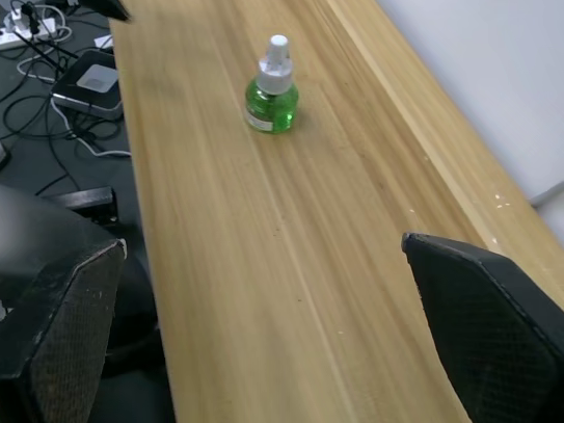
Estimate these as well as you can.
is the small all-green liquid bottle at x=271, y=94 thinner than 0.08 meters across yes
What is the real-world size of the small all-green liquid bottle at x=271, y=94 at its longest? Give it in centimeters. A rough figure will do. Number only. 7
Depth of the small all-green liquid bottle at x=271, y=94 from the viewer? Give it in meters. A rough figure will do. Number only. 0.32
